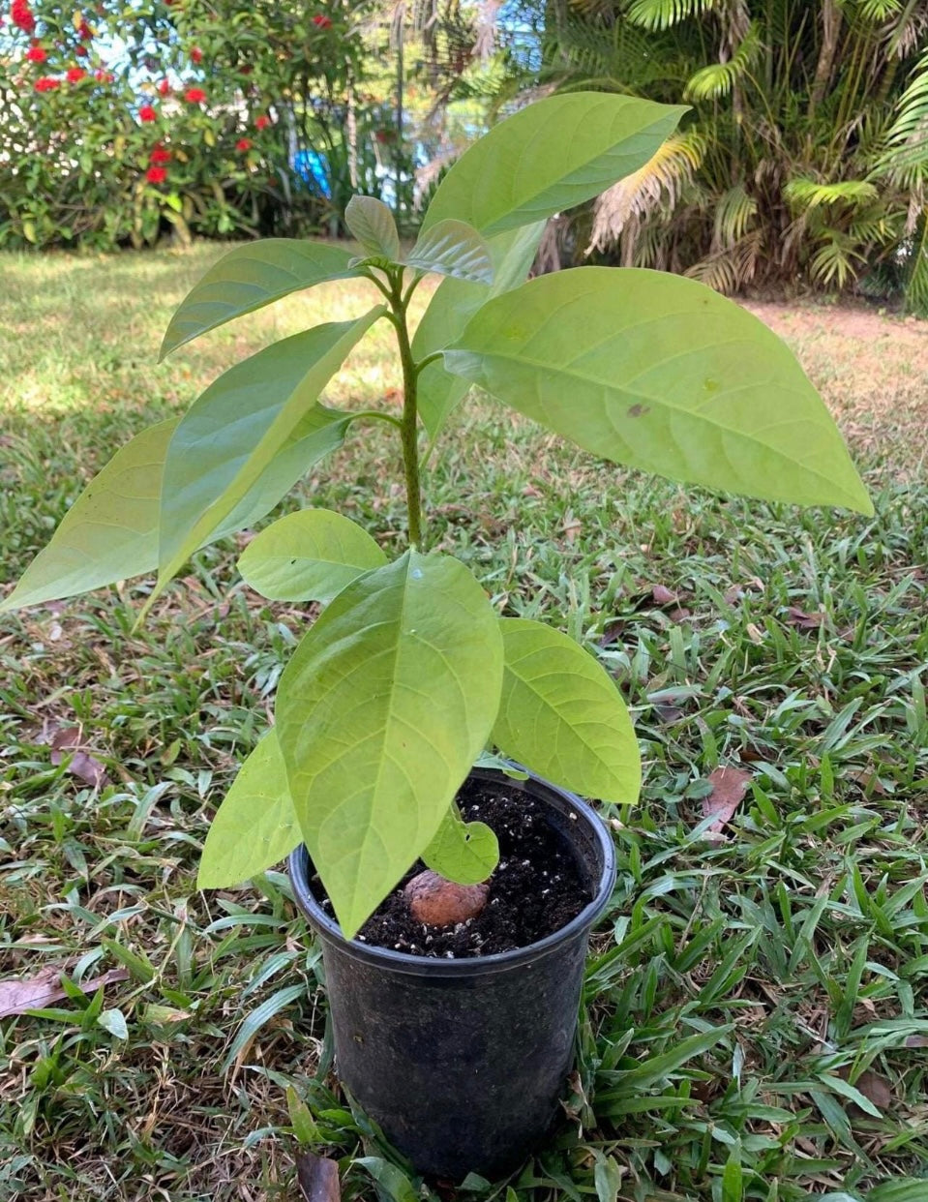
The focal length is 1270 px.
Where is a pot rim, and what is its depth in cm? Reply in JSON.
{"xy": [475, 960], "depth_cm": 57.1}
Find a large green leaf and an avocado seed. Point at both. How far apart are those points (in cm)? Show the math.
Large green leaf: at (661, 382), depth: about 44.0 cm
Avocado seed: at (444, 899), depth: about 63.8 cm
Offset in the image plane: about 23.9 cm
Depth offset = 63.8 - 44.0 = 19.8 cm
Distance = sqrt(offset in the image plane^2 + depth offset^2) = sqrt(23.9^2 + 19.8^2) = 31.0 cm
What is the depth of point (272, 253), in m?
0.472
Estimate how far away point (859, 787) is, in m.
0.878
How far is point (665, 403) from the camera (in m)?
0.439
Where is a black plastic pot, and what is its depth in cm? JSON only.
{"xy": [463, 1021], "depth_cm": 59.9}
